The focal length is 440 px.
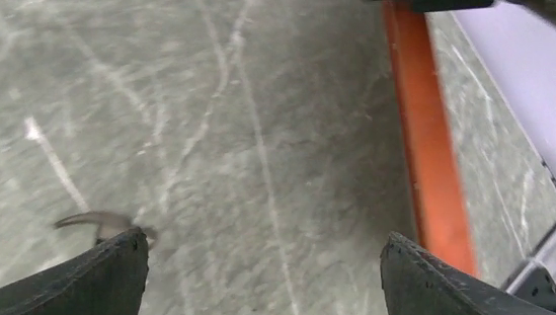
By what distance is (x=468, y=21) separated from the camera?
0.718m

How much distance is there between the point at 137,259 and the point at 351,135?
42.0 cm

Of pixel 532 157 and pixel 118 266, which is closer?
pixel 118 266

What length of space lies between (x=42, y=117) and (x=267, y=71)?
0.780 ft

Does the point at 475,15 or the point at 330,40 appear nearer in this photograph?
the point at 330,40

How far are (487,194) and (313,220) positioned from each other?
28.4 cm

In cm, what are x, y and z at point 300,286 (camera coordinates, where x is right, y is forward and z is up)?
(2.3, 44.1, -13.2)

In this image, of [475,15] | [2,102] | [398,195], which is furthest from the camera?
[475,15]

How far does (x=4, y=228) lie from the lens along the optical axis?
0.350m

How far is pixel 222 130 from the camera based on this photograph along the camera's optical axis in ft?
1.506

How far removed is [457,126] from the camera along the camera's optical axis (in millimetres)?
615

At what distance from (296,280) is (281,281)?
17 millimetres

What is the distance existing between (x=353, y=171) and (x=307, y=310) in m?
0.170

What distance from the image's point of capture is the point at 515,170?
25.27 inches

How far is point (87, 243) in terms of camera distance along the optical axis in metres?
0.371

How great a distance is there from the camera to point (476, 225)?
1.880 ft

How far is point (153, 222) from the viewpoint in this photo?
1.313 ft

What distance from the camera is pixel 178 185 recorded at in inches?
16.58

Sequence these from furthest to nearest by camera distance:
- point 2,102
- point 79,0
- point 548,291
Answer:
1. point 548,291
2. point 79,0
3. point 2,102

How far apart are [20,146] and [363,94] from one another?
38.1 centimetres

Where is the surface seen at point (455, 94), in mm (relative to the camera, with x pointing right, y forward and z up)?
(256, 634, 90)

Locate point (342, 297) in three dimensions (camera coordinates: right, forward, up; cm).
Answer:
(6.9, 45.7, -14.9)

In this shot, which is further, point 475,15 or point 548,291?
point 475,15
